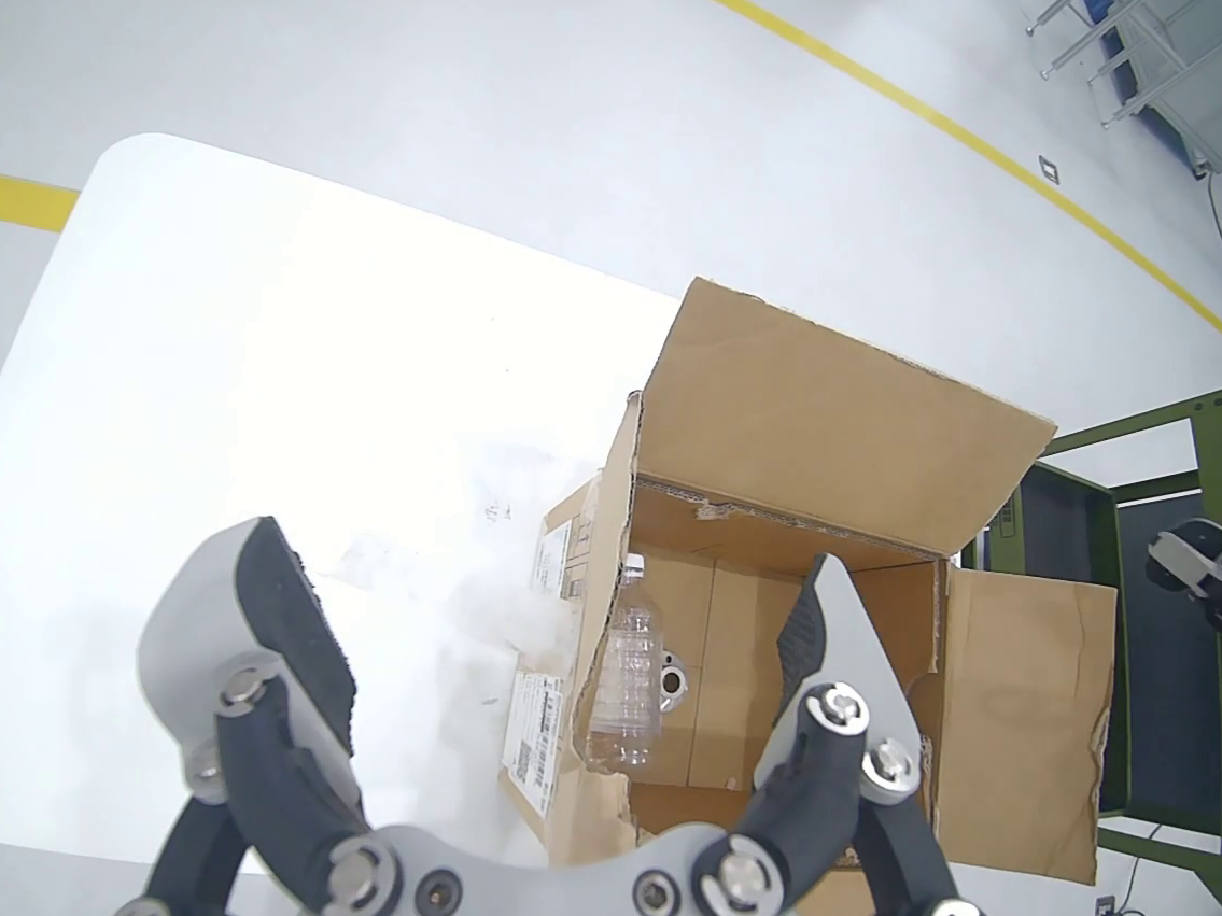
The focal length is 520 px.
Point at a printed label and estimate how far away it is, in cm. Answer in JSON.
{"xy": [536, 700], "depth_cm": 37.4}
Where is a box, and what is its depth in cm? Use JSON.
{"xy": [771, 444], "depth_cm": 33.1}
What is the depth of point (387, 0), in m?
1.199
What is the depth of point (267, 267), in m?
0.444
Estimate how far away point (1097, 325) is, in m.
1.932
